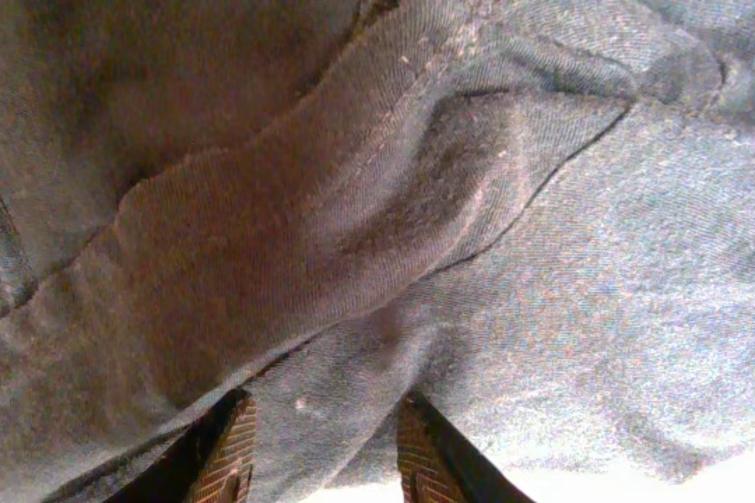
How far does the arm still need to advance before the fingertips are even with the cloth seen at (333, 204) in centimeters? 0.9
how much do we translate the arm in the plane perpendicular to the gripper's axis to target the cloth
(in centimeters) 0.1 right; 4.3 up
